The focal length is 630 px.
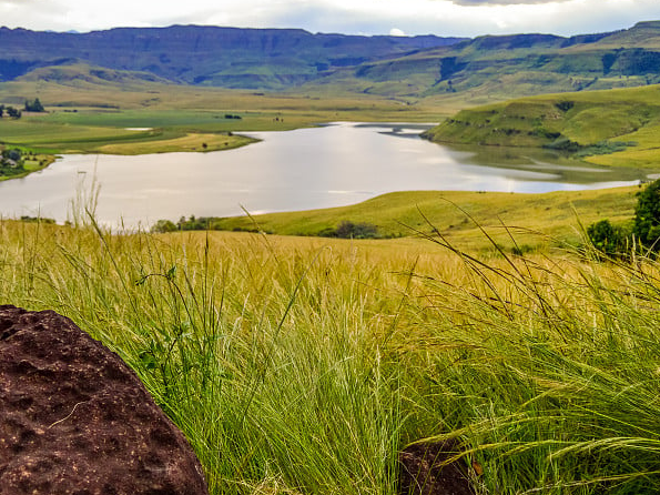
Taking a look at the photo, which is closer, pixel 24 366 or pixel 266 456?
pixel 24 366

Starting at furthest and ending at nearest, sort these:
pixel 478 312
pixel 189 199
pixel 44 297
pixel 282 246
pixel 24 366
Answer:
pixel 189 199 > pixel 282 246 > pixel 44 297 > pixel 478 312 > pixel 24 366

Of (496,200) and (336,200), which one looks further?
(336,200)

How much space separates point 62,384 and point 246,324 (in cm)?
226

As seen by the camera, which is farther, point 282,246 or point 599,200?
point 599,200

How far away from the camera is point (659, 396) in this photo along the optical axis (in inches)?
96.2

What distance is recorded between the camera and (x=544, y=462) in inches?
107

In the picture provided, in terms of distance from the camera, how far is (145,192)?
7509 centimetres

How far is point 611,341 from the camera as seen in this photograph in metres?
2.92

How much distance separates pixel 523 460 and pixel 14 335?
2220 mm

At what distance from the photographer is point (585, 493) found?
2546 millimetres

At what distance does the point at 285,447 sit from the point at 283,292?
1.94 m

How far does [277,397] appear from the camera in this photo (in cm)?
299

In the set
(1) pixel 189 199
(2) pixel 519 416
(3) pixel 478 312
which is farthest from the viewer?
(1) pixel 189 199

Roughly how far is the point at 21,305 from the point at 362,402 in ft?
8.08

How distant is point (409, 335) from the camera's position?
12.9 ft

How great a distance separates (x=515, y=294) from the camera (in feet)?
16.6

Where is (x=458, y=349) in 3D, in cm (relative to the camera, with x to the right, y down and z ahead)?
(72, 57, 358)

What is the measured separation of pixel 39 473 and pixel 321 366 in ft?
5.18

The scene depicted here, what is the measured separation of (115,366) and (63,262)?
3.20 meters

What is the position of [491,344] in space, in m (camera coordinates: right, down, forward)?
(0.80, 0.48, 3.18)

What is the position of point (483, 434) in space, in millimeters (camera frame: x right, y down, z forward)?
(691, 848, 2895)

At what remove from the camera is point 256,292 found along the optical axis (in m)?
5.08
